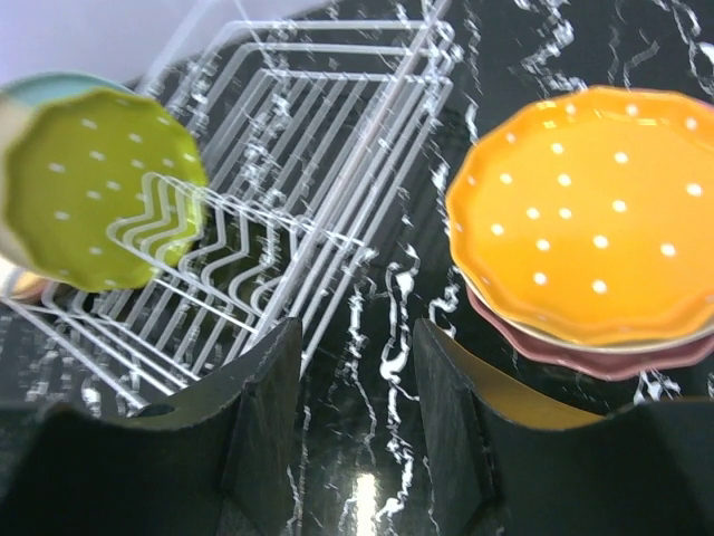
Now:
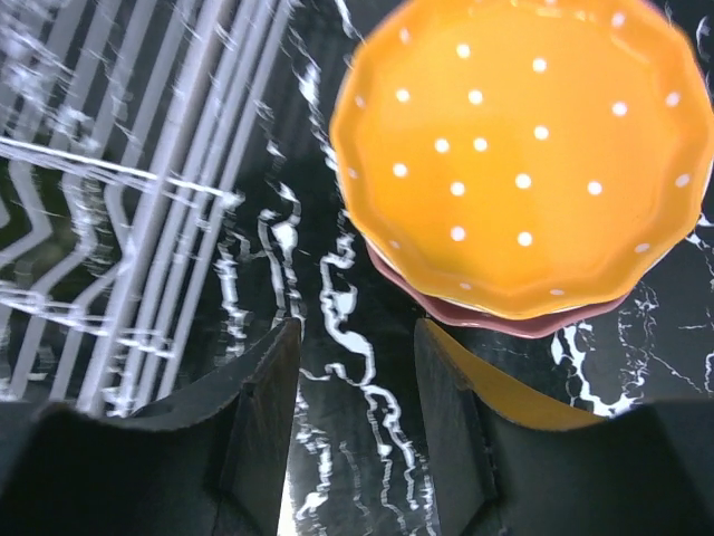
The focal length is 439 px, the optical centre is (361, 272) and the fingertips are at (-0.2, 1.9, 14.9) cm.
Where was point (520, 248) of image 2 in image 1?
[594, 293]
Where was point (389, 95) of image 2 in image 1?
[495, 177]
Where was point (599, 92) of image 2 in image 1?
[675, 177]
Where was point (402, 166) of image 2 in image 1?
[498, 227]
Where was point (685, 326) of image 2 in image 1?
out of view
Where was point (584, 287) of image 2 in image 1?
[652, 326]
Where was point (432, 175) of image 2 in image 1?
[522, 234]
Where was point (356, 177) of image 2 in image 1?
[461, 230]
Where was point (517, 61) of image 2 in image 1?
[601, 155]
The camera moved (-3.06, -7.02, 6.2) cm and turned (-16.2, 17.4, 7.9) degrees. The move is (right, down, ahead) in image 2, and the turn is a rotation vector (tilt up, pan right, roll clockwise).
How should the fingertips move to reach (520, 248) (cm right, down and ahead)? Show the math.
Match in image 1: (594, 293)
Lens distortion: small
With the camera's turn undone = (594, 293) rotated by (16.2, -17.4, -7.9) degrees = (440, 149)
Shift in y = 149 - 248 = -99 px
Pixels from centre = 149 - 272 = -123 px
Depth = (focal length * move down - pixels from centre * move ahead) / shift = (439 * (-7.02) - (-123) * 6.2) / (-99) = (-3081.78 - (-762.6)) / (-99) = -2319.18 / (-99) = 23.4 cm
Right of the camera = (x - centre x) * depth / focal length = (520 - 361) * 23.4 / 439 = 8.5 cm
Down from the camera = (y - centre y) * depth / focal length = (248 - 272) * 23.4 / 439 = -1.3 cm
From the fingertips = (right, down, depth) - fingertips = (8.5, -1.3, 23.4) - (-0.2, 1.9, 14.9) = (8.7, -3.2, 8.5) cm
Between the fingers? no
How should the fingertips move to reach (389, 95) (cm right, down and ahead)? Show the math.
Match in image 1: (495, 177)
Lens distortion: small
With the camera's turn undone = (495, 177) rotated by (16.2, -17.4, -7.9) degrees = (340, 31)
Shift in y = 31 - 95 = -64 px
Pixels from centre = 31 - 272 = -241 px
Depth = (focal length * move down - pixels from centre * move ahead) / shift = (439 * (-7.02) - (-241) * 6.2) / (-64) = (-3081.78 - (-1494.2)) / (-64) = -1587.58 / (-64) = 24.8 cm
Right of the camera = (x - centre x) * depth / focal length = (389 - 361) * 24.8 / 439 = 1.6 cm
Down from the camera = (y - centre y) * depth / focal length = (95 - 272) * 24.8 / 439 = -10.0 cm
From the fingertips = (right, down, depth) - fingertips = (1.6, -10.0, 24.8) - (-0.2, 1.9, 14.9) = (1.8, -11.9, 9.9) cm
Between the fingers? no
